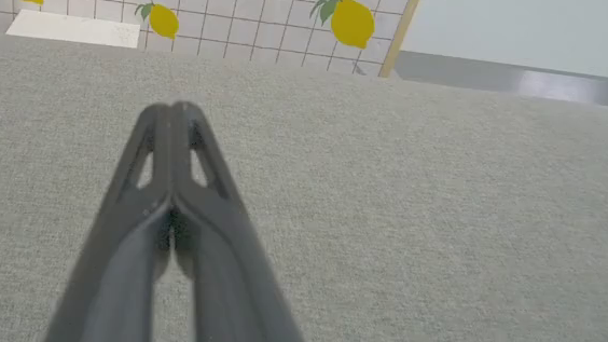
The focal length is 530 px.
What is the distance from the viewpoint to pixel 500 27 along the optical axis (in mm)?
1246

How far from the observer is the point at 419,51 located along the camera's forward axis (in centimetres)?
124.9

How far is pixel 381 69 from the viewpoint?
1.046m

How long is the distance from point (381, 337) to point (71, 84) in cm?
24.2

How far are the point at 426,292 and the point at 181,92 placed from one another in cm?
19.8

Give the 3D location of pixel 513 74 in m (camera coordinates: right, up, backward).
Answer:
(0.465, 0.226, -1.341)

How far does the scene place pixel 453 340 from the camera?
0.271 metres

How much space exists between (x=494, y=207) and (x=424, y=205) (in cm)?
4.6

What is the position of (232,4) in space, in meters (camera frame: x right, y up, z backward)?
(-0.118, 0.291, -0.902)

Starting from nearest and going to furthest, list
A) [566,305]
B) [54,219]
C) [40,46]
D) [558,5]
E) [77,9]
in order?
[54,219], [566,305], [40,46], [77,9], [558,5]

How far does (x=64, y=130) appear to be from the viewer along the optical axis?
0.975 ft

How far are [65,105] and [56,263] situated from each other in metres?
0.130

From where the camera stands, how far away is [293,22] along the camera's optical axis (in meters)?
0.949

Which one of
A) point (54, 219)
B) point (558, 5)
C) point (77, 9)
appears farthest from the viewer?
point (558, 5)

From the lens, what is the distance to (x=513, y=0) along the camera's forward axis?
3.961ft

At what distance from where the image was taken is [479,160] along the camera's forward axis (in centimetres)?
39.7

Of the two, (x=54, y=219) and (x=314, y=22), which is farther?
(x=314, y=22)

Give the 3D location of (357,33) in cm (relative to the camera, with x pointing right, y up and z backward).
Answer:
(9.7, 24.9, -98.9)

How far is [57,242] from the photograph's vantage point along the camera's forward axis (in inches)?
9.31

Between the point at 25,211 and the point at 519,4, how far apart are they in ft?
3.920

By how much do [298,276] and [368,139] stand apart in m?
0.140

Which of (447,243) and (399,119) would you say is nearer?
(447,243)

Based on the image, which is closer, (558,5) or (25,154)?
(25,154)
